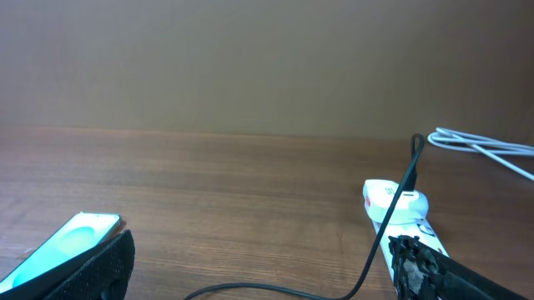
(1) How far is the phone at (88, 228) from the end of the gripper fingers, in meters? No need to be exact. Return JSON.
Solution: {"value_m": 0.34}
